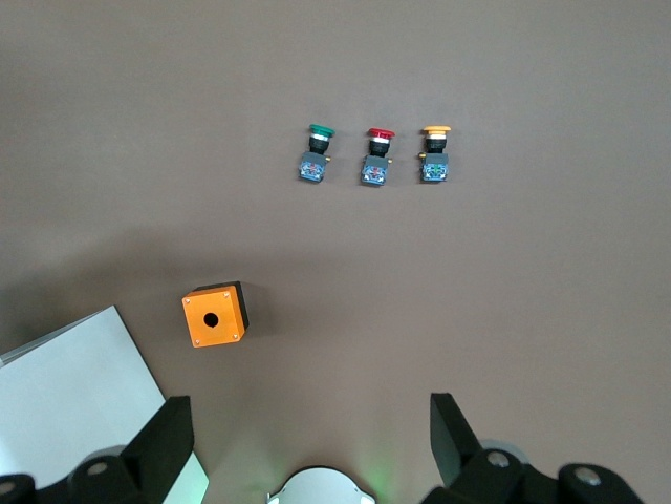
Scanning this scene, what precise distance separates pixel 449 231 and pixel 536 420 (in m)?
0.364

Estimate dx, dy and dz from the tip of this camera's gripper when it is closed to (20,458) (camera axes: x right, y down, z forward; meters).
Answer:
(-0.303, 0.143, 0.235)

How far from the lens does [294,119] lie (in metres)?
0.603

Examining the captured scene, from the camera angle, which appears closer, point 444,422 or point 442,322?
point 444,422

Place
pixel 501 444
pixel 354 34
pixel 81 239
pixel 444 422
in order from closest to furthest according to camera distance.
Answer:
pixel 444 422, pixel 354 34, pixel 81 239, pixel 501 444

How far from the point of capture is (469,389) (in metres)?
0.678

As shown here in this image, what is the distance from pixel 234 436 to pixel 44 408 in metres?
0.327

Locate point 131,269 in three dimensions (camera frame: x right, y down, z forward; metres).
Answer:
(-0.331, 0.025, 0.648)

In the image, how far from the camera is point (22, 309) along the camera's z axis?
26.07 inches

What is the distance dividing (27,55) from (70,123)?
10.9cm

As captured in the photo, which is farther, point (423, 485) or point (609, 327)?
point (423, 485)

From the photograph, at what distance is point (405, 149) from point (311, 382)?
406mm

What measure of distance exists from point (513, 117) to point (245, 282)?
18.90 inches

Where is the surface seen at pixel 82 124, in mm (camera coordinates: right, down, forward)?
(-388, -196, 609)

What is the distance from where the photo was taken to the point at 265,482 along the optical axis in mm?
718

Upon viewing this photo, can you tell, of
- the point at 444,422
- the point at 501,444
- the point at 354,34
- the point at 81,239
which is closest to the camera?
the point at 444,422

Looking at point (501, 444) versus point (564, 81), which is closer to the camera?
point (564, 81)

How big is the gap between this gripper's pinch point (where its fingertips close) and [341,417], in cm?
57.1

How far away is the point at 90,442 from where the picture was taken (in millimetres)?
490

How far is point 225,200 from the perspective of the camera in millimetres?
627

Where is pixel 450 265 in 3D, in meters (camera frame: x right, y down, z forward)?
(0.177, 0.018, 0.639)

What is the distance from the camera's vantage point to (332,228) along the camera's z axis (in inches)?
24.88

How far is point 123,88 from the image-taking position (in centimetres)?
59.9

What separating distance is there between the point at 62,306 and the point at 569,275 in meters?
0.823

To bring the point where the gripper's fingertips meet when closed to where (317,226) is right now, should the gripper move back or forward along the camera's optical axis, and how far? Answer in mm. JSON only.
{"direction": "forward", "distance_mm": 468}

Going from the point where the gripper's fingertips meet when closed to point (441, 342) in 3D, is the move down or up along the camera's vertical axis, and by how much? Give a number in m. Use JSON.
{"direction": "down", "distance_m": 0.086}

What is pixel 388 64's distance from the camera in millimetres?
587
